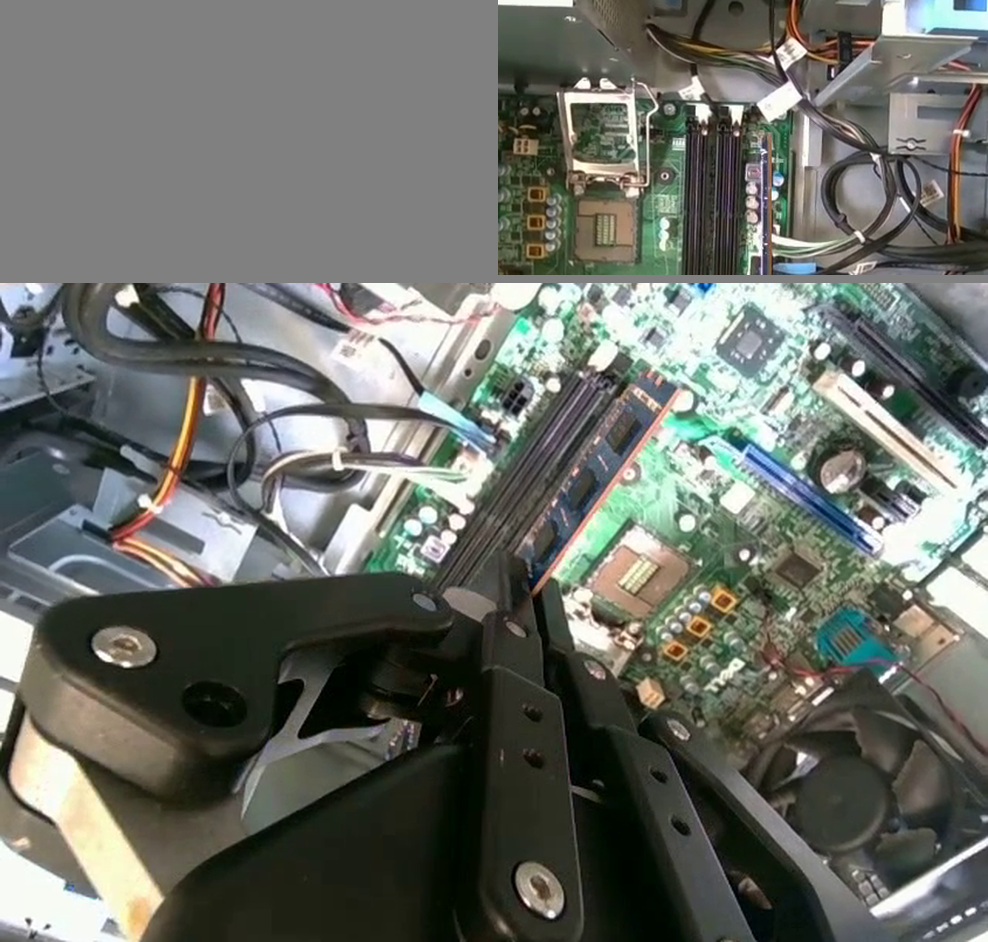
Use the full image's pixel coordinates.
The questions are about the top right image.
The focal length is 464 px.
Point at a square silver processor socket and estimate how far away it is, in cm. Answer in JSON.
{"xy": [608, 230], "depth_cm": 30.2}
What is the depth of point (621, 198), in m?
0.302
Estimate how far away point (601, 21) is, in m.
0.189
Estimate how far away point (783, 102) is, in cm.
27.3
